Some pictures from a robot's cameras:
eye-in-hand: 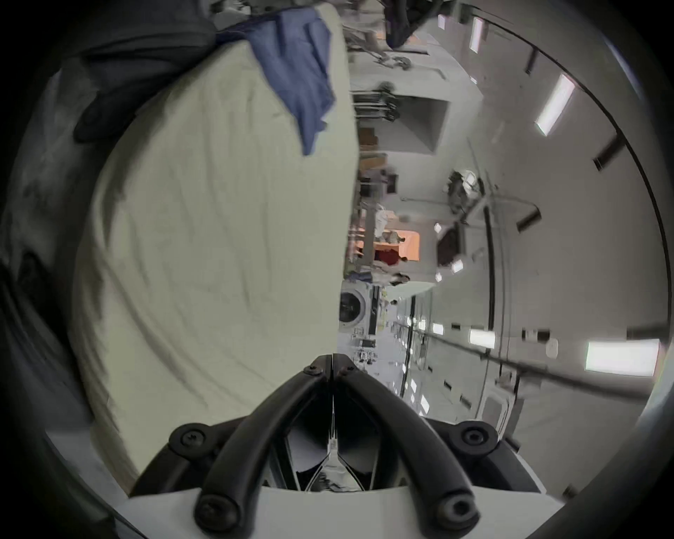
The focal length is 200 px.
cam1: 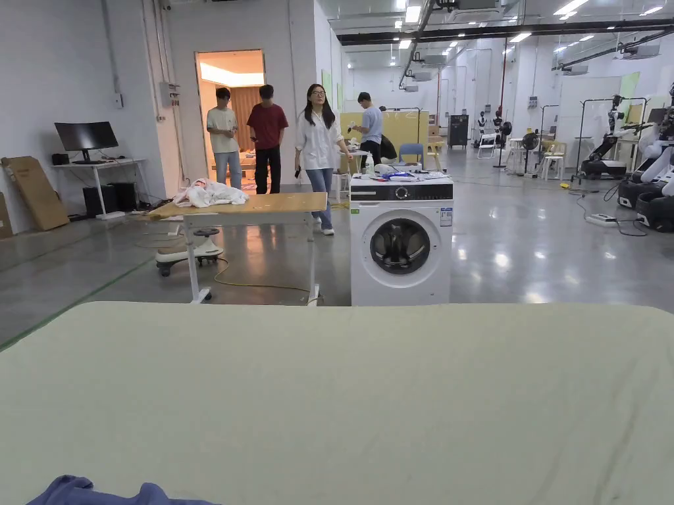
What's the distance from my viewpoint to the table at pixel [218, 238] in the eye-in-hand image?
~23 cm
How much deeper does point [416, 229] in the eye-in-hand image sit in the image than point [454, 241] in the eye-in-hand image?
~160 cm
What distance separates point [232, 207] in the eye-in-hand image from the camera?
~25 cm
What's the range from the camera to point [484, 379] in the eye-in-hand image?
~525 cm
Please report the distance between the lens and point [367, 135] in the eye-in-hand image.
~501 cm
